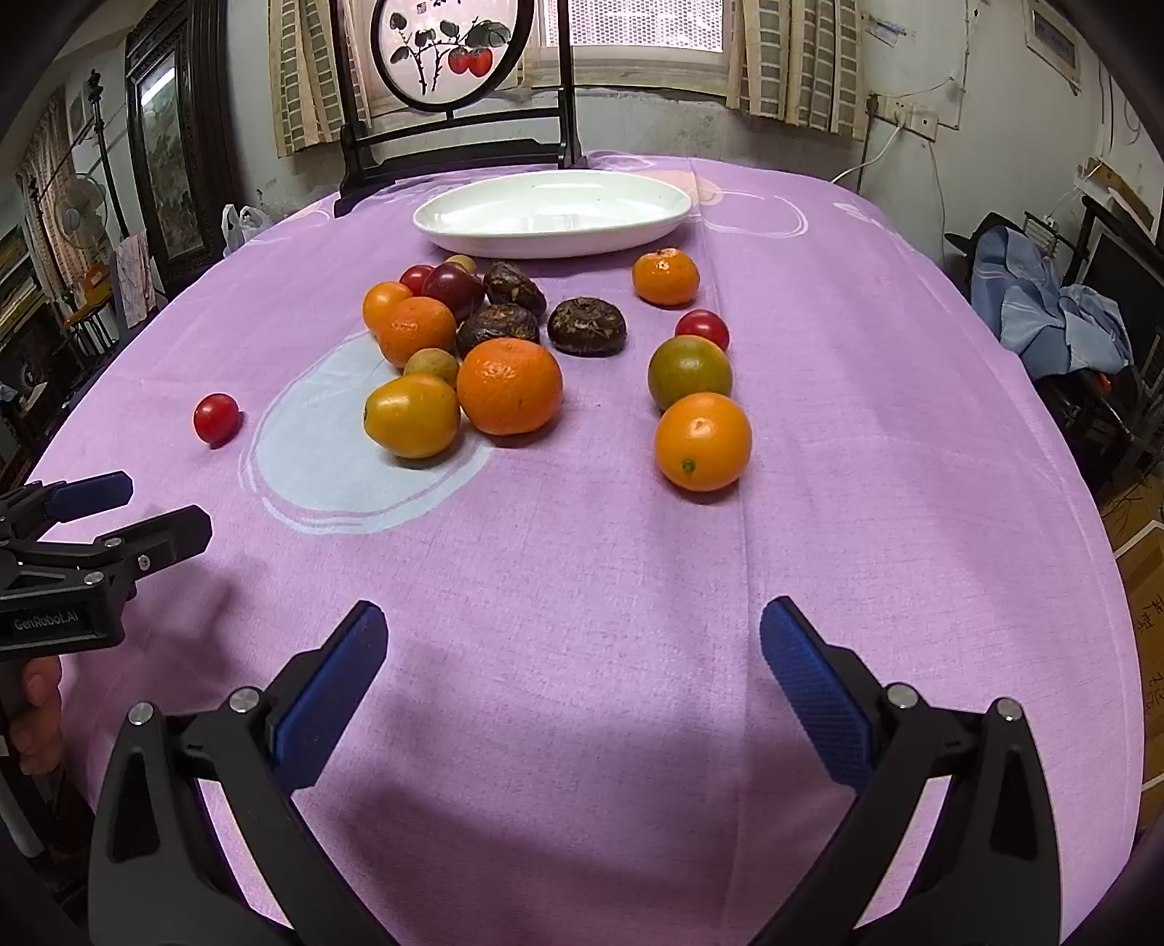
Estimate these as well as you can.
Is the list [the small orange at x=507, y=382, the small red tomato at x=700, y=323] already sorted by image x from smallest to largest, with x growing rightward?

Yes.

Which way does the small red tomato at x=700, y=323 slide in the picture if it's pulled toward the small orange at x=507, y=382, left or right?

Left.

